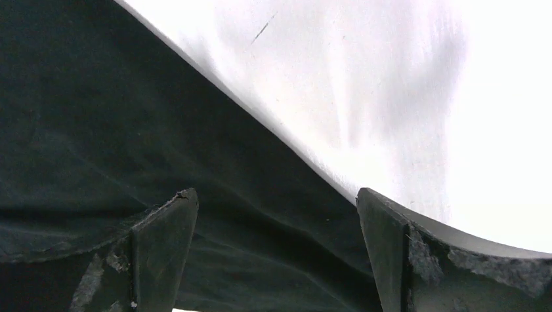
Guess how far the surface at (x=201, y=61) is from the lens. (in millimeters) Around 165mm.
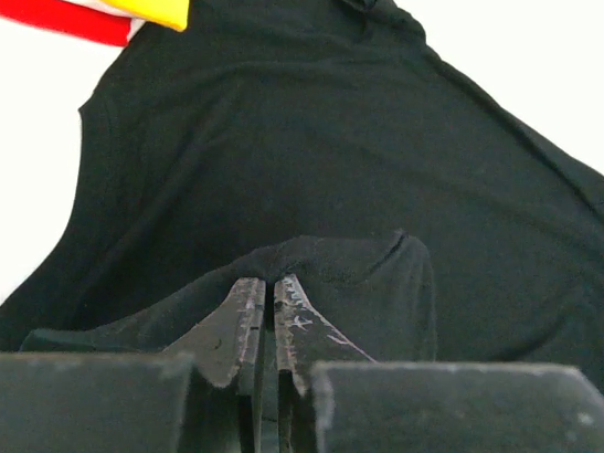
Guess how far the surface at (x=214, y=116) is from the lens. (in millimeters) Around 360mm.
